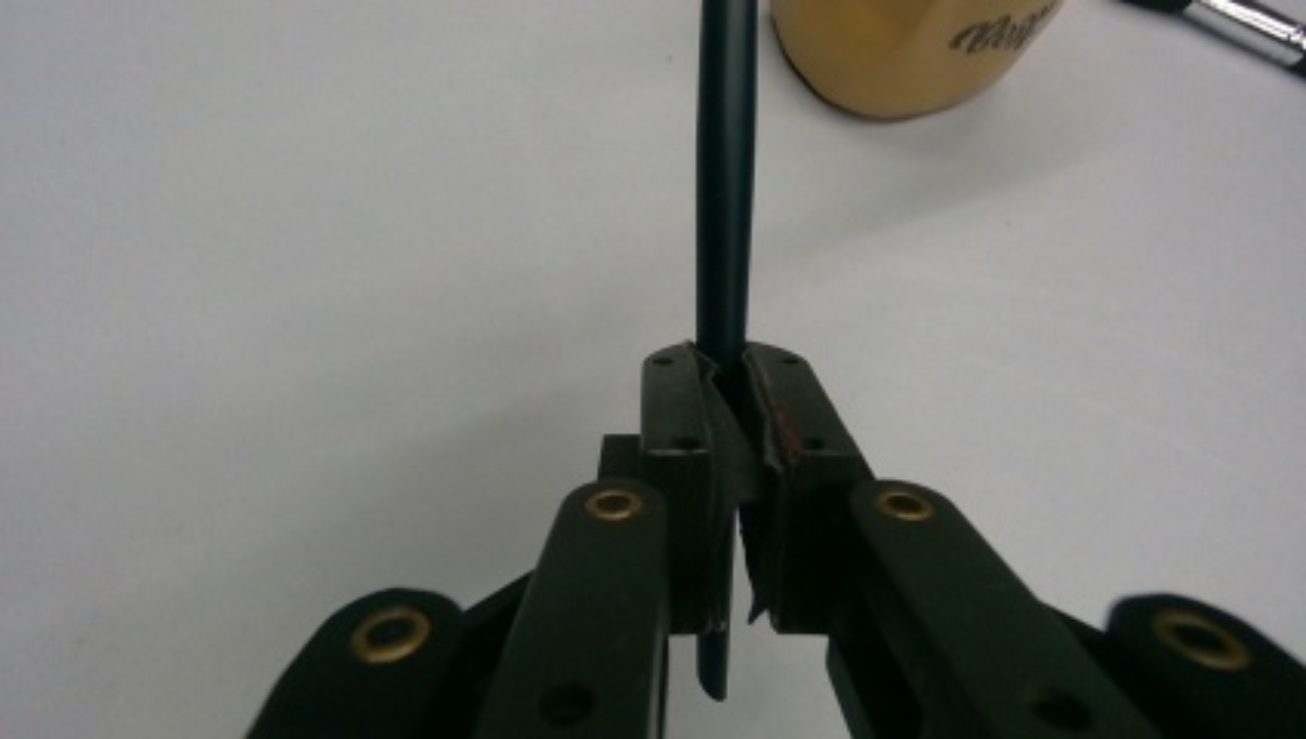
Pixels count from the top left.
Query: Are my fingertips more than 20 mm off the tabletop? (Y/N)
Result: Y.
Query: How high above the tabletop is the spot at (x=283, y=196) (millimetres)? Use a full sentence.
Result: Relative to the tabletop, the height of the spot at (x=283, y=196) is 0 mm.
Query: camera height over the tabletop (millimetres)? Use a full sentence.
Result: The lens's height over the tabletop is 142 mm.
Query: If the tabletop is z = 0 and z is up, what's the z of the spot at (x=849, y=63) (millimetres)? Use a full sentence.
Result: Relative to the tabletop, the height of the spot at (x=849, y=63) is 17 mm.
